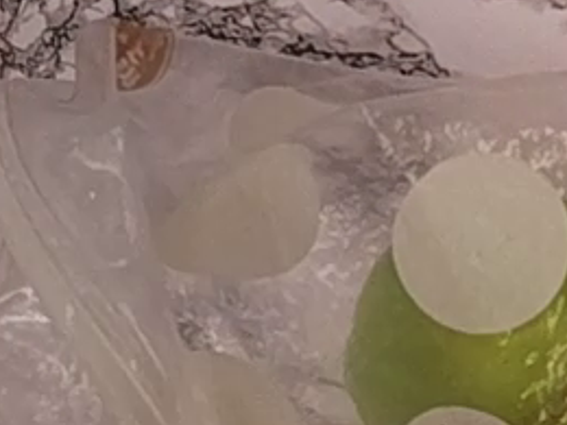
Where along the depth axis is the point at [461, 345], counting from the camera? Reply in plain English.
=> 18.6 cm, roughly.
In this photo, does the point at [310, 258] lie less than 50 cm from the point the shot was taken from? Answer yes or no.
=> Yes.
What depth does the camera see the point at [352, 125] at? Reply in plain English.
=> About 23.7 cm.
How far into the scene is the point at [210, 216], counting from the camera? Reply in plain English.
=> About 24.6 cm.
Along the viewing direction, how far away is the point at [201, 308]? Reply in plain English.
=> Roughly 23.4 cm from the viewpoint.
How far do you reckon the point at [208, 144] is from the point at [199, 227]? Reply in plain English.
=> It comes to 3.2 cm.
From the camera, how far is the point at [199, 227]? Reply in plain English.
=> Its depth is about 24.6 cm.
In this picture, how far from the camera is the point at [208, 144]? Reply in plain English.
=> 26.0 cm, roughly.
